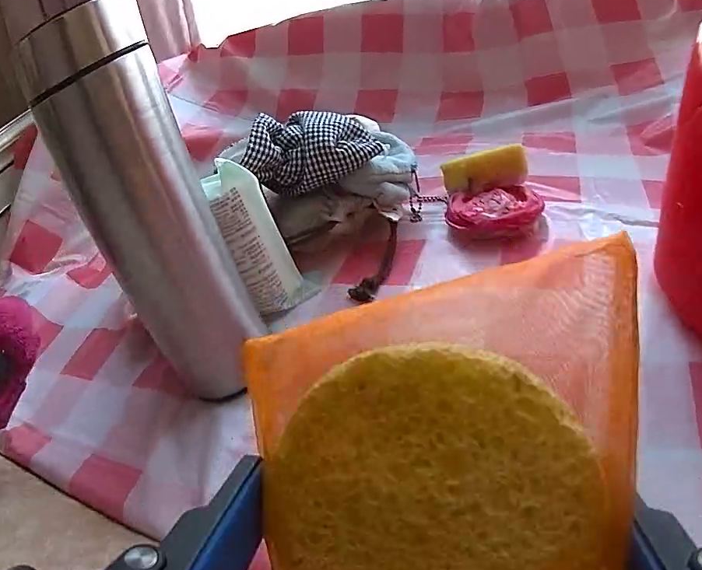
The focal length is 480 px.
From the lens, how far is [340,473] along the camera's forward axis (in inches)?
3.47

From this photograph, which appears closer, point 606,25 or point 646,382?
point 646,382

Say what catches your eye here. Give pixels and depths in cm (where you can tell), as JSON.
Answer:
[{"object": "steel flask", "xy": [142, 187], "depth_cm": 19.8}, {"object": "checked cloth", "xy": [311, 149], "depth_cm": 31.8}, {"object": "round yellow sponge", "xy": [437, 503], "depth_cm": 8.1}, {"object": "pink scrubber", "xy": [493, 212], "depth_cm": 31.4}, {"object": "tube", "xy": [252, 240], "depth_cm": 28.3}, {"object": "orange mesh bag", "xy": [531, 309]}]

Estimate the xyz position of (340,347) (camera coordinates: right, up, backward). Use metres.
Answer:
(-0.002, -0.013, -0.102)

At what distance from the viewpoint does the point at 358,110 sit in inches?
23.93

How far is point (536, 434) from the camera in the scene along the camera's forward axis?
0.079 m

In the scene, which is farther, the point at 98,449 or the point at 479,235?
the point at 479,235

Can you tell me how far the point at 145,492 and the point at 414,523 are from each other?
0.668ft

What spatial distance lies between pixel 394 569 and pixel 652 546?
51 millimetres

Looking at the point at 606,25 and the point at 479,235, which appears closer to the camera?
the point at 479,235

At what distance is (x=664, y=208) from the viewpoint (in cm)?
22.3

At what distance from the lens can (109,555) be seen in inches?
7.81

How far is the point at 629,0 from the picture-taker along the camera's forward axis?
43.1cm

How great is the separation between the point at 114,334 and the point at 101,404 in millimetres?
82

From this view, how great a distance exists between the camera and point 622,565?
0.073 meters

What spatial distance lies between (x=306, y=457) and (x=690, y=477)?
16.8cm

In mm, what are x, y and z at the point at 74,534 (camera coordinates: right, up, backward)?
(-166, -134, -214)

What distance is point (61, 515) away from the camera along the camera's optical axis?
228 mm
